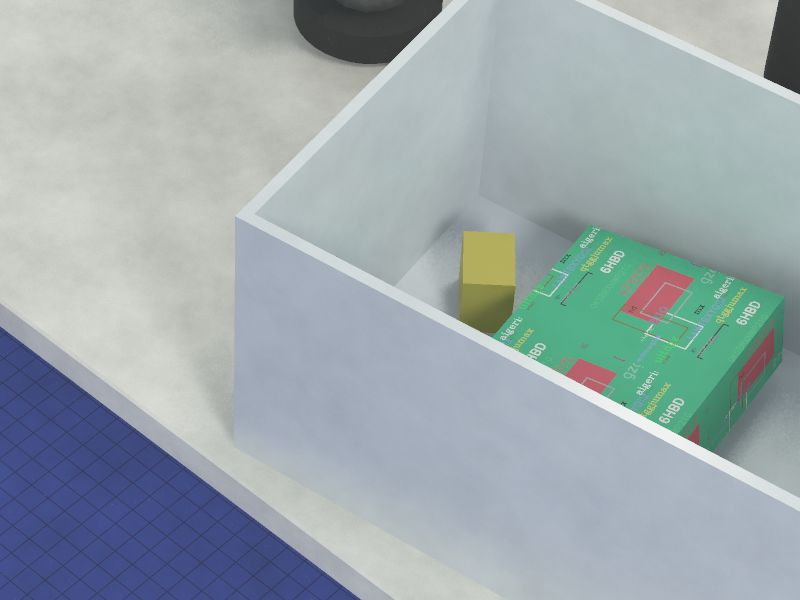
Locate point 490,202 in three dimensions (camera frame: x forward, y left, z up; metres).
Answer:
(1.922, -0.065, 0.071)

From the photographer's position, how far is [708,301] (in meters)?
1.765

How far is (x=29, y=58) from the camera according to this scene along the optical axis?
6.574ft

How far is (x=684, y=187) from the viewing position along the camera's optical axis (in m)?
1.798

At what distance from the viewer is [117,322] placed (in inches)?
72.05

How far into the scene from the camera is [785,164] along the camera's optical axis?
5.677 feet

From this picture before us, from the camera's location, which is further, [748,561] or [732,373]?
[732,373]

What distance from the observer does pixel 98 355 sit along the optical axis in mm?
1809

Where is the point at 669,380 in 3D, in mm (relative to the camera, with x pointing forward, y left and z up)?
(1714, -174, -52)

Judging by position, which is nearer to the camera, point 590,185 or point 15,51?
point 590,185

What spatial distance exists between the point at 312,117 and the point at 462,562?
1.407 ft

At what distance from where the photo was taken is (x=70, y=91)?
1982 millimetres

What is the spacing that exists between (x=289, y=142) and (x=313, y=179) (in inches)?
12.08

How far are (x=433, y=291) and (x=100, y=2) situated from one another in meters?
0.388

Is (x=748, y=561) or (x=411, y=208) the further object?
(x=411, y=208)

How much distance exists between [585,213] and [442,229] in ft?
0.339

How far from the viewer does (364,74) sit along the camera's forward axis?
2.011 metres

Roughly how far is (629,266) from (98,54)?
1.538 ft

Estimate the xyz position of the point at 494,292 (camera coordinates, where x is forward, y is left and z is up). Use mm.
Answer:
(1806, -64, 5)

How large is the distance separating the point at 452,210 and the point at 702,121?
223mm

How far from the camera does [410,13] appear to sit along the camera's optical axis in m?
2.007

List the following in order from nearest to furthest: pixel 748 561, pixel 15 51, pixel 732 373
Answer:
pixel 748 561 < pixel 732 373 < pixel 15 51

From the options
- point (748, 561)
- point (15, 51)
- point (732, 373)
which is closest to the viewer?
point (748, 561)
